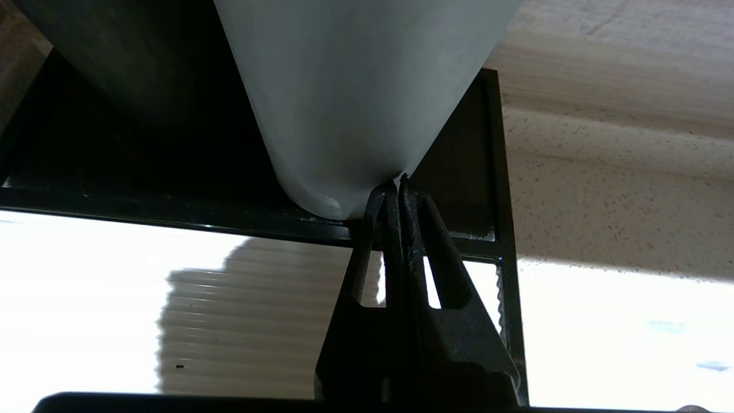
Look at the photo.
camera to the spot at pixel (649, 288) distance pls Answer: Roughly 9.5 in.
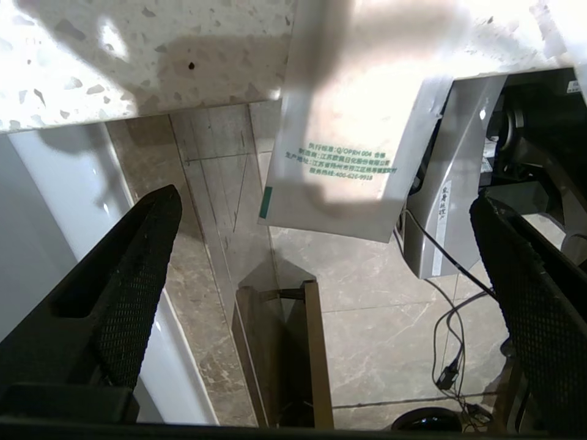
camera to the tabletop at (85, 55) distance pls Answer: Roughly 3.5 in.
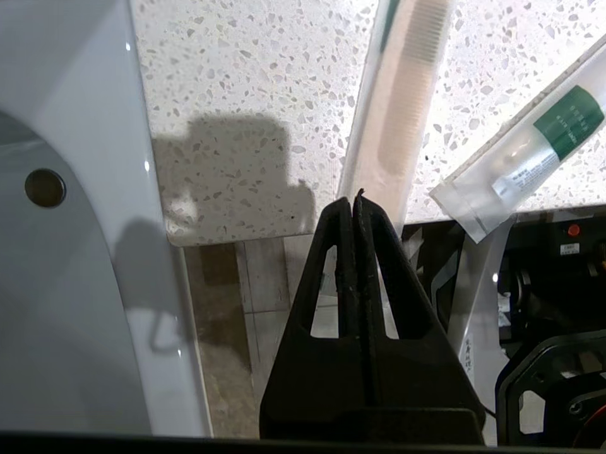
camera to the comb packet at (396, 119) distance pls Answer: Roughly 8.1 in.
